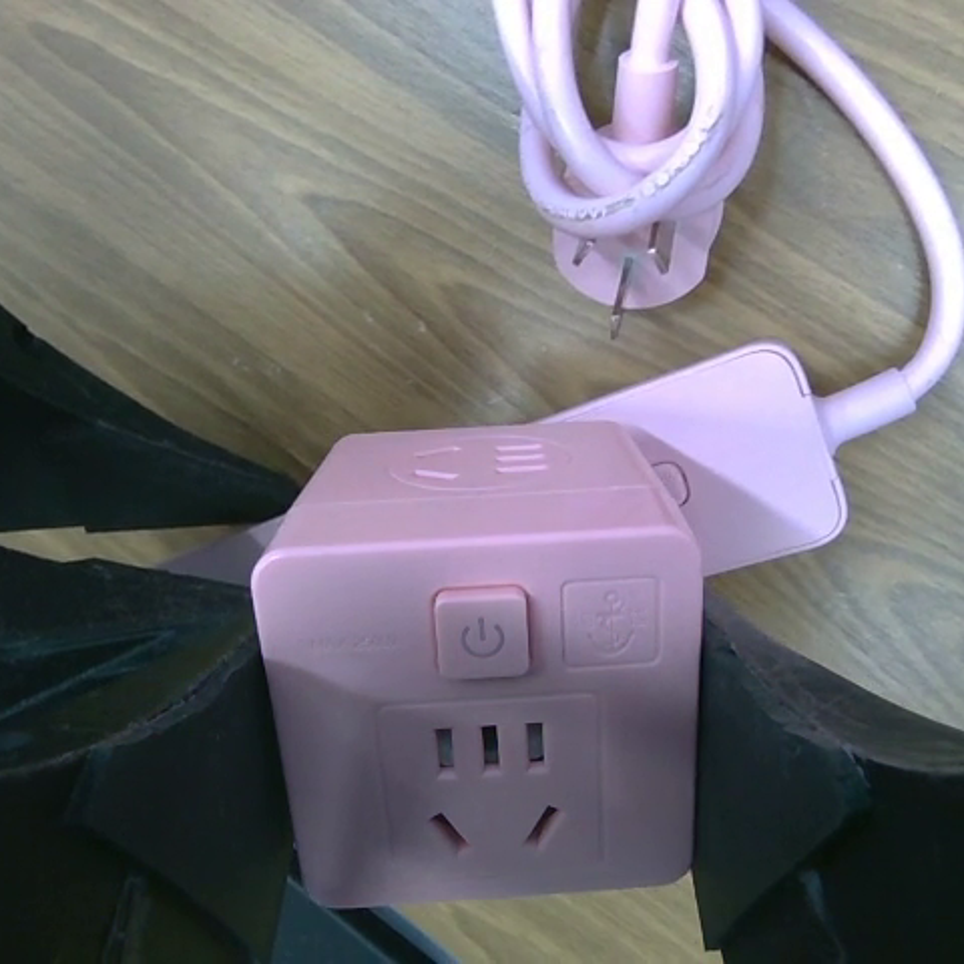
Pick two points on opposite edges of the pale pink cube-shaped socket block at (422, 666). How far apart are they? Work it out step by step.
Physical span ≈ 5.7 cm
Opposite edges: (270, 676), (697, 648)
Span in the image = √((697 − 270)² + (676 − 648)²) = 428 px
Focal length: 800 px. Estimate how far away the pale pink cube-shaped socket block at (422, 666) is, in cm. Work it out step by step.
Distance from the camera = focal length × physical span / span in the image = 800 × 5.7 / 428 = 10.7 cm
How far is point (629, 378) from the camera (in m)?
0.191
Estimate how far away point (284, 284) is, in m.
0.216
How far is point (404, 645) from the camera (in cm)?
10.4
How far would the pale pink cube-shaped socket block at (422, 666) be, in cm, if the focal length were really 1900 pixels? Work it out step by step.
Distance from the camera = focal length × physical span / span in the image = 1900 × 5.7 / 428 = 25.3 cm
